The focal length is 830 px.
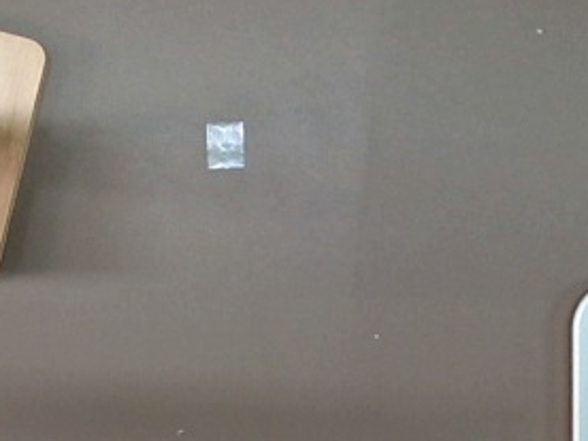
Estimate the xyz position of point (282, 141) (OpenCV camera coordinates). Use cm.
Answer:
(-0.9, -5.0, 55.6)

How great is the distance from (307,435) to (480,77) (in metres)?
0.262

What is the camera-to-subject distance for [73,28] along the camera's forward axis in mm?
542

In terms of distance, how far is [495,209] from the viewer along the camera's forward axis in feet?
1.879

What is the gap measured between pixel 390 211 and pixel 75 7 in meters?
0.245

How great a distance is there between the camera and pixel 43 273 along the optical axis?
0.534 meters

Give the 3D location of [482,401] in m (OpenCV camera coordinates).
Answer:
(0.127, 0.124, 0.568)

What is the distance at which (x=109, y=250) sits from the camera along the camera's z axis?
1.771 ft

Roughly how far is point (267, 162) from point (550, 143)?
18.7 centimetres

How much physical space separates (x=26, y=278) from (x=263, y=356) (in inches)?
6.56

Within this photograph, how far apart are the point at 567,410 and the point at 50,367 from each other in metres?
0.352

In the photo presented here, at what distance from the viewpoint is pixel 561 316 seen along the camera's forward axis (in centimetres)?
57.6

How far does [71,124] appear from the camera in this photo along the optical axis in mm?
540

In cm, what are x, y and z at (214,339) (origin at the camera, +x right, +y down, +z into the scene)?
(-5.4, 8.0, 54.6)

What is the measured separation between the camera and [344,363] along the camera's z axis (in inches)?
21.92

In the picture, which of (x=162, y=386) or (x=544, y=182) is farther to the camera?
(x=544, y=182)

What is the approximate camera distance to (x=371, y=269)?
1.841 feet

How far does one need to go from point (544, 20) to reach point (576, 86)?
4.8cm

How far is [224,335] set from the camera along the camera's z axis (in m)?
0.547
